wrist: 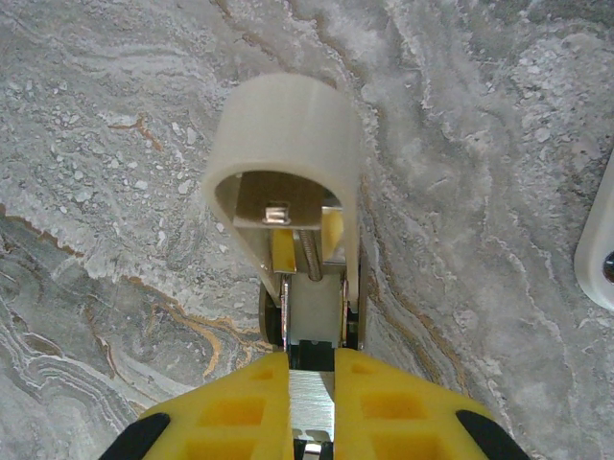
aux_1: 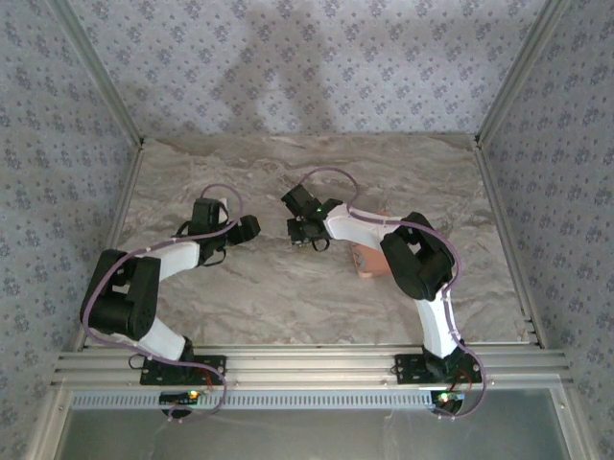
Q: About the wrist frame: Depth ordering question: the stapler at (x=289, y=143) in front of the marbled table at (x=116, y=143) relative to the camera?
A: yes
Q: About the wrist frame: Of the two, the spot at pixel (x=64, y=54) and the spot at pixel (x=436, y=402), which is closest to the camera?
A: the spot at pixel (x=436, y=402)
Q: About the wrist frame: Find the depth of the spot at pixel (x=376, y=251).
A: 11.5 cm
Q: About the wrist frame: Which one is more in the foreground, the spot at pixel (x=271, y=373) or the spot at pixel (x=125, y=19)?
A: the spot at pixel (x=271, y=373)
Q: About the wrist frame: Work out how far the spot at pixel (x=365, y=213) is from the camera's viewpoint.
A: 11.5 cm
